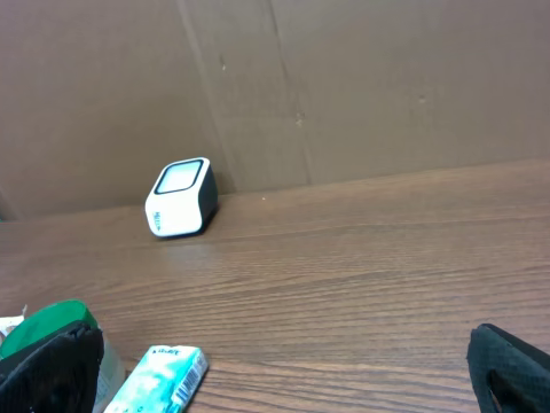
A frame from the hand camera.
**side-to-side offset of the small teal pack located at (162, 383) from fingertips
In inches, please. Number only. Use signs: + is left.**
4.1

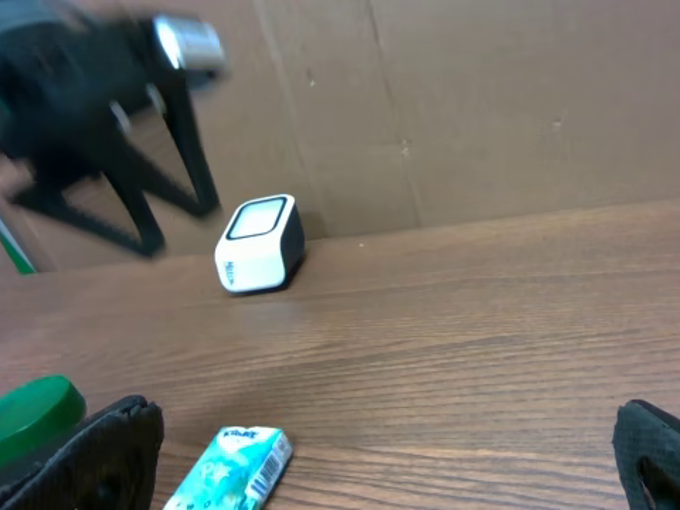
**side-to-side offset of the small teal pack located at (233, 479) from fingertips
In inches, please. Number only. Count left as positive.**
4.2

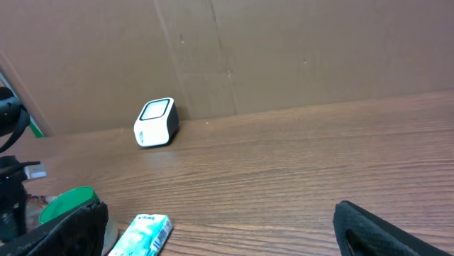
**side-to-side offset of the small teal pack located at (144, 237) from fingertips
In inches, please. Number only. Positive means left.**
4.1

